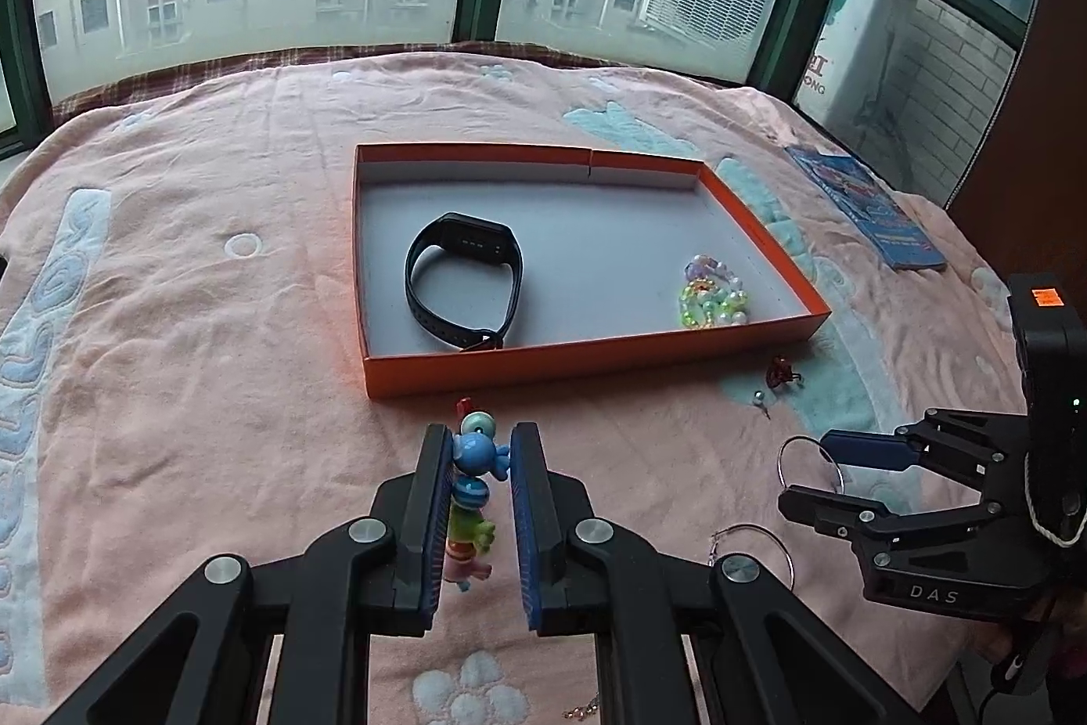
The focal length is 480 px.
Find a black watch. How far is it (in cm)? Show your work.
Position in the image: (476, 239)
Opposite edges: (405, 269), (519, 295)
Size in the image = sqrt((519 - 405)^2 + (295 - 269)^2) = 117 px
Real size: about 6.8 cm
Depth = focal length * real size / size in the image = 480 * 6.8 / 117 = 27.9 cm
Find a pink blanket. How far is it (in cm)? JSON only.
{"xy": [160, 402], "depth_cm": 19.3}
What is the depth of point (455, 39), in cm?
56.8
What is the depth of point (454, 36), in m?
0.568
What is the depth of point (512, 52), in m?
0.562
